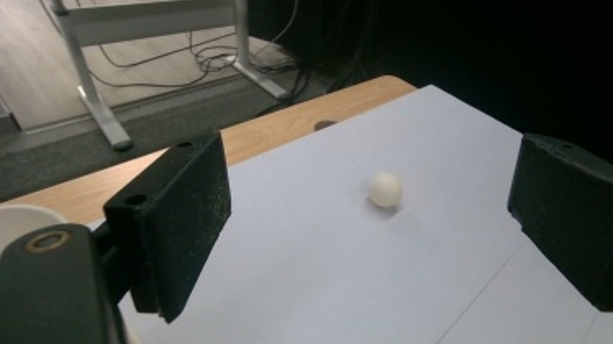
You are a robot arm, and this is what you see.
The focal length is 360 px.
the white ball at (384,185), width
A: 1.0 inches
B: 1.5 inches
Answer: B: 1.5 inches
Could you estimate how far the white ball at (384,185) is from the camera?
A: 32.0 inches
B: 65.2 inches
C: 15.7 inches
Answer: C: 15.7 inches
